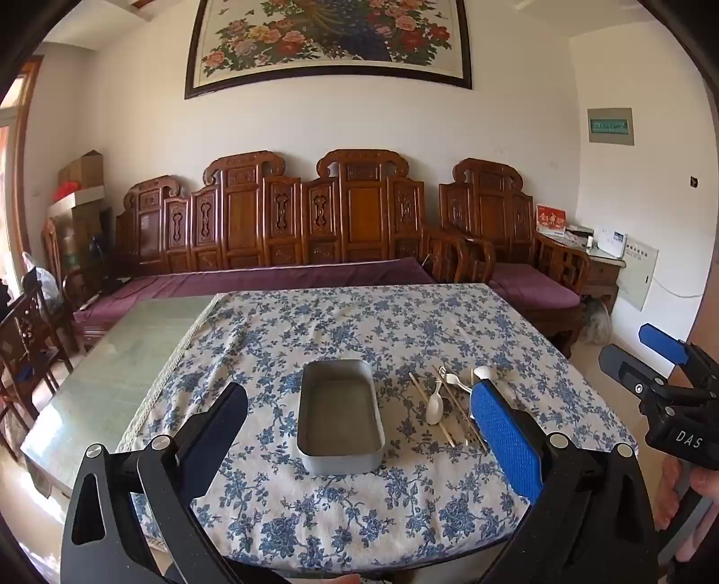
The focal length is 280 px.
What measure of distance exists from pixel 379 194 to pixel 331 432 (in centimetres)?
135.5

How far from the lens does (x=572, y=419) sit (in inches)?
15.18

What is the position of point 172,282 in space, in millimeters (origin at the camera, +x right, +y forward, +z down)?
(-1059, 1310, -131)

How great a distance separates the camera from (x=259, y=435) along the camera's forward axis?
0.399m

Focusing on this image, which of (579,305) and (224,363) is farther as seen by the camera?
(579,305)

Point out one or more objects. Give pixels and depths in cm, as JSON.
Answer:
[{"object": "metal tin", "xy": [339, 415], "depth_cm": 44.9}, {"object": "worktop", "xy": [341, 314], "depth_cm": 76.9}]

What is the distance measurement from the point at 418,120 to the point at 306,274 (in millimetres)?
1129

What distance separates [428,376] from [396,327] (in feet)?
0.652

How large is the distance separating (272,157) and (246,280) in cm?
72.1

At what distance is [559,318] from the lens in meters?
1.111

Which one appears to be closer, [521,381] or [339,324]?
[521,381]

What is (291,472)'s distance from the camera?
34.2cm

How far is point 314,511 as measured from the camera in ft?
0.946

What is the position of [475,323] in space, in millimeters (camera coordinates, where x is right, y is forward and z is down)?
(325, 726, 49)

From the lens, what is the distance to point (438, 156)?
1.450 meters

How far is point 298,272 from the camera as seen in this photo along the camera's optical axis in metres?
1.385

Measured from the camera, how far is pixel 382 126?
1.362 meters

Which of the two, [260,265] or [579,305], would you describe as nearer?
[579,305]
